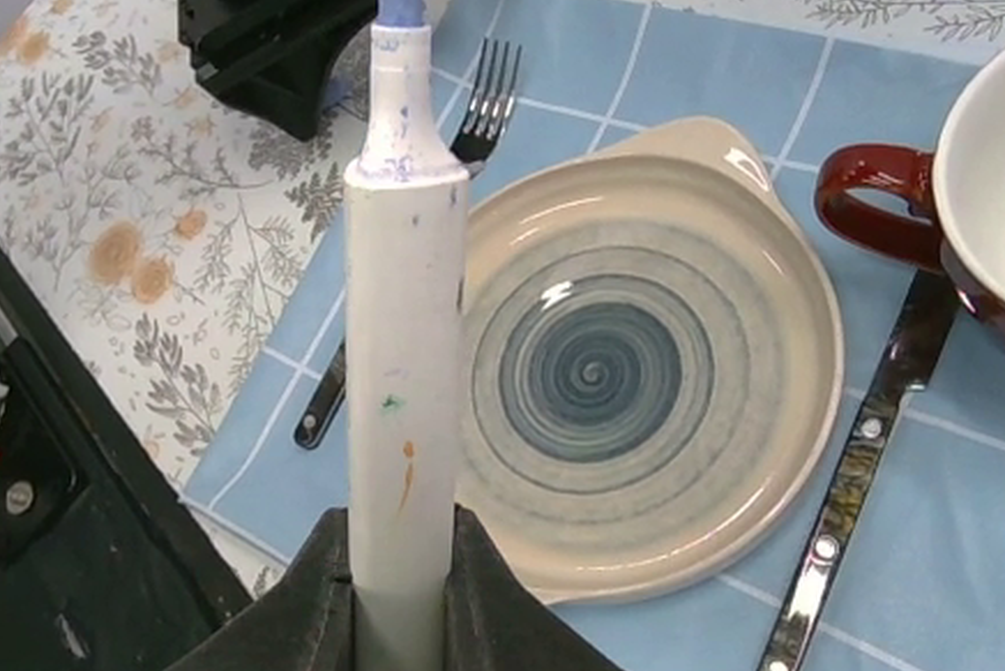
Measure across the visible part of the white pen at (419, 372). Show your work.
True size ≈ 1.2 cm
Opposite edges: (346, 372), (459, 372)
Size in the image = 459 - 346 = 113 px
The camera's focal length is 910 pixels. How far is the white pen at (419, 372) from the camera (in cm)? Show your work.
Depth = focal length × true size / size in the image = 910 × 1.2 / 113 = 9.7 cm
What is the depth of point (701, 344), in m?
0.352
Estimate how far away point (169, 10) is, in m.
0.588
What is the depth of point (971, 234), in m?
0.281
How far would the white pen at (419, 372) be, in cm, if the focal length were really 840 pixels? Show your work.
Depth = focal length × true size / size in the image = 840 × 1.2 / 113 = 8.9 cm
